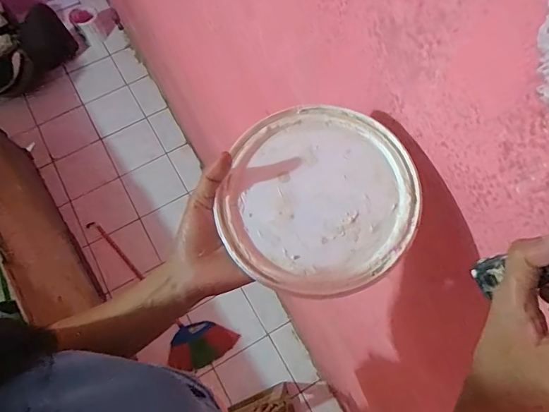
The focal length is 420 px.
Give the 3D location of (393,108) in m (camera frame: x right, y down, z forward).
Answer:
(0.112, -0.092, 0.401)

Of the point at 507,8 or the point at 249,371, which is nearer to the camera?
the point at 507,8

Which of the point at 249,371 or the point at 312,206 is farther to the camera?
the point at 249,371

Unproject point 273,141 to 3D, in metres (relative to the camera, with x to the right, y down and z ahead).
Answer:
(-0.001, -0.062, 0.407)

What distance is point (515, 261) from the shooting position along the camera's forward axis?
0.25 meters

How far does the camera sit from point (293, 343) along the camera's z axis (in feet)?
6.88

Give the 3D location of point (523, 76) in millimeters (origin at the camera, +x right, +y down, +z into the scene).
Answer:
(149, -77, 254)

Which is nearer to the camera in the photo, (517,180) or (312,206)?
(517,180)

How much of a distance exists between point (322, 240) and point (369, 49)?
7.10 inches

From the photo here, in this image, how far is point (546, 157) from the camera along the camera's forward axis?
26.7 cm

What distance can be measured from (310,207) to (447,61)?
0.517 ft

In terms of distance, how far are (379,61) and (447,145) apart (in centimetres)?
9.9

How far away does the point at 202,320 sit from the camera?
2104 millimetres

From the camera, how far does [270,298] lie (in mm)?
2134

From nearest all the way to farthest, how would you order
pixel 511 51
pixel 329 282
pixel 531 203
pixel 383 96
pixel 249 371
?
pixel 511 51
pixel 531 203
pixel 329 282
pixel 383 96
pixel 249 371

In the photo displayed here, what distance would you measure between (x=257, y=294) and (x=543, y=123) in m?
1.96

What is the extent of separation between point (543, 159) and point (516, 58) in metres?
0.07

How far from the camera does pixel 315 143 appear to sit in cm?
40.0

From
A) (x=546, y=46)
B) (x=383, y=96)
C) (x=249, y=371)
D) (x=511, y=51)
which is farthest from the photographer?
(x=249, y=371)

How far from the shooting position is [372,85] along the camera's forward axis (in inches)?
16.36

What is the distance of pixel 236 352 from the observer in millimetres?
2071

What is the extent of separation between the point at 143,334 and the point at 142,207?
232.3 centimetres

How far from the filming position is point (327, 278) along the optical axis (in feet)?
1.17
